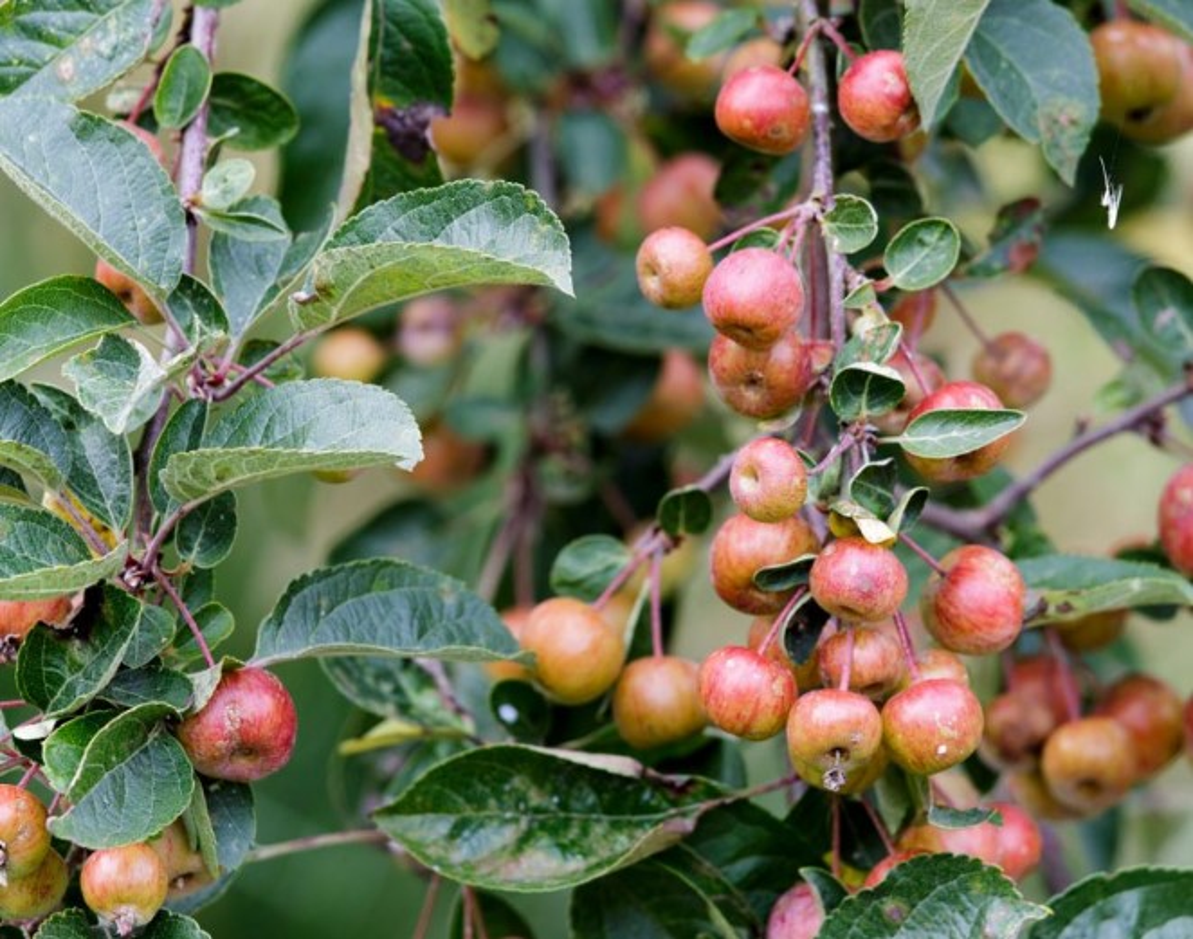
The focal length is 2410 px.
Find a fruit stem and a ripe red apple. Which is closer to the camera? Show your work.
Fruit stem: pixel (656, 602), depth ≈ 58.5 cm
Ripe red apple: pixel (242, 727), depth ≈ 50.6 cm
Comparison: 50.6 < 58.5
Closer: ripe red apple
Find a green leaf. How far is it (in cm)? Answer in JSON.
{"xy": [537, 817], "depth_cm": 56.3}
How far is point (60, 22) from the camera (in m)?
0.570
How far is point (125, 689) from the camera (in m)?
0.510
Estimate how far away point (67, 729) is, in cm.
49.6
